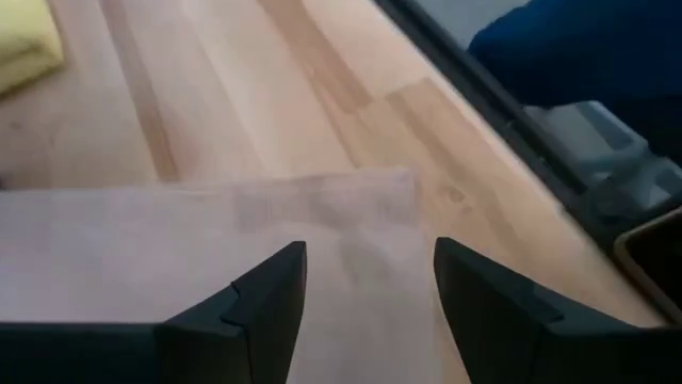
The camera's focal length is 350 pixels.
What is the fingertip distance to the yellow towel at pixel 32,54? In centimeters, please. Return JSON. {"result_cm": 20.6}
